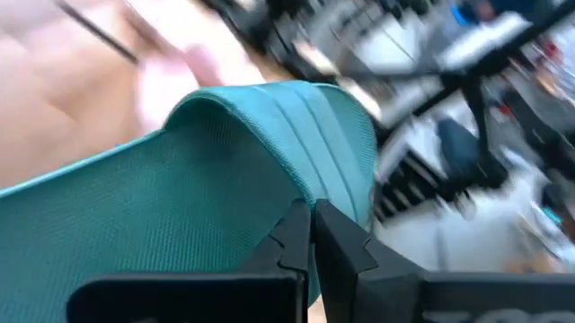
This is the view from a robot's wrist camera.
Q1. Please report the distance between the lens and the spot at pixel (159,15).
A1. Approximately 0.45 m.

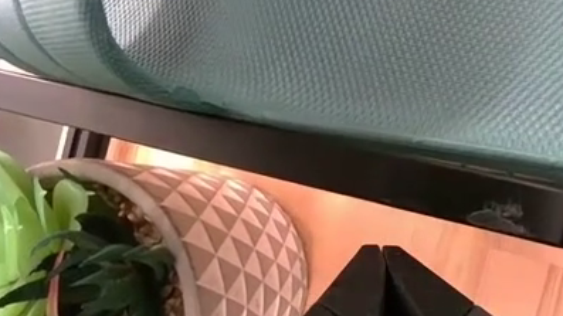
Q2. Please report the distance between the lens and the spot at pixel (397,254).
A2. Approximately 0.10 m.

